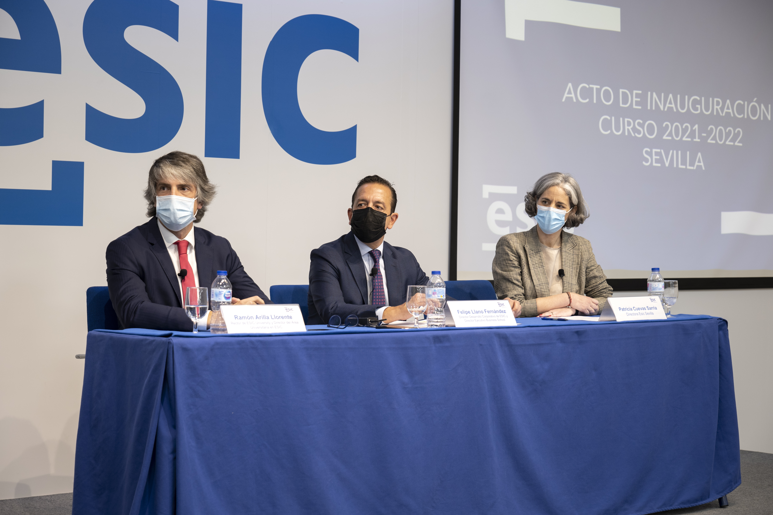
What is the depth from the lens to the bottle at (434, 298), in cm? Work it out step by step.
Opposite edges: (436, 270), (436, 327)
Actual span across the view ≈ 18.6 cm
Apparent span = 327 - 270 = 57 px
Focal length ≈ 1520 px
Distance = focal length * actual span / apparent span = 1520 * 18.6 / 57 = 496.0 cm
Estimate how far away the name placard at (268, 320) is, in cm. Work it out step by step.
Opposite edges: (224, 319), (302, 318)
Actual span across the view ≈ 24.7 cm
Apparent span = sqrt((302 - 224)^2 + (319 - 318)^2) = 78 px
Distance = focal length * actual span / apparent span = 1520 * 24.7 / 78 = 481.3 cm
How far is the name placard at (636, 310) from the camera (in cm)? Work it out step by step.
Opposite edges: (599, 319), (666, 316)
Actual span across the view ≈ 26.0 cm
Apparent span = sqrt((666 - 599)^2 + (319 - 316)^2) = 67 px
Distance = focal length * actual span / apparent span = 1520 * 26.0 / 67 = 589.9 cm
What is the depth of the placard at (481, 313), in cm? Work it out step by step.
Opposite edges: (451, 313), (512, 312)
Actual span across the view ≈ 21.6 cm
Apparent span = sqrt((512 - 451)^2 + (313 - 312)^2) = 61 px
Distance = focal length * actual span / apparent span = 1520 * 21.6 / 61 = 538.2 cm
